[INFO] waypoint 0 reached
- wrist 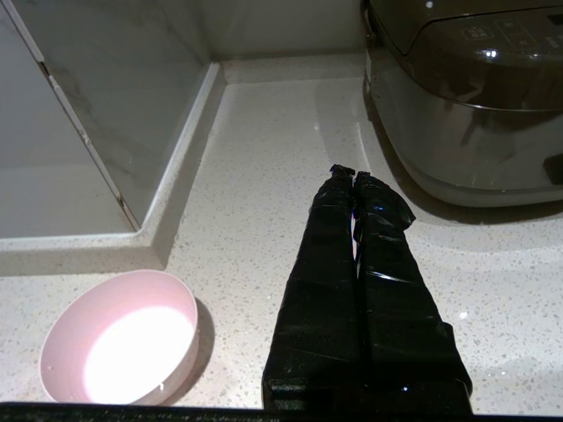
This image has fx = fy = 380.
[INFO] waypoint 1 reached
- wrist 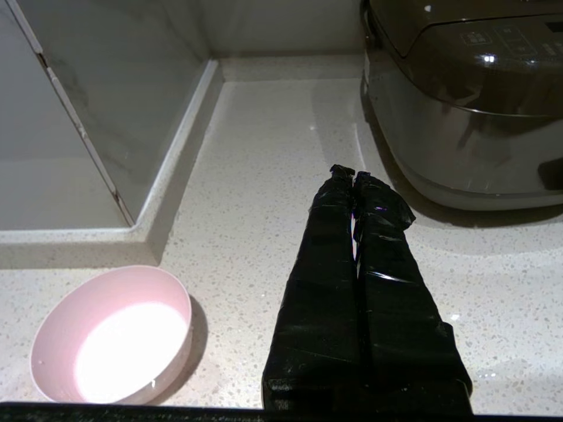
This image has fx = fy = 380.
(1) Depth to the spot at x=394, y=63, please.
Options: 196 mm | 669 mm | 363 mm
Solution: 363 mm
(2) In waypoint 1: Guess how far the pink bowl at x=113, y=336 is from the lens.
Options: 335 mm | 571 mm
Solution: 335 mm
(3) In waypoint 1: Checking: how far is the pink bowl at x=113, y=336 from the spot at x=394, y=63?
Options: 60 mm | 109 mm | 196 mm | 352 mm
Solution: 352 mm
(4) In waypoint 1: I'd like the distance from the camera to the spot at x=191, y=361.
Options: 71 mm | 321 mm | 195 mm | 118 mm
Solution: 321 mm
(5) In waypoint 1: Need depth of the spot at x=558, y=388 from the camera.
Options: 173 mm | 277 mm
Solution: 277 mm
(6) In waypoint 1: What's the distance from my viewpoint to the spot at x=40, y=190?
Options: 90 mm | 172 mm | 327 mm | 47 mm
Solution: 327 mm
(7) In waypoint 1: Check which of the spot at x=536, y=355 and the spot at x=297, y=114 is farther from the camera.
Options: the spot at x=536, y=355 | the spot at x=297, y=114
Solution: the spot at x=297, y=114
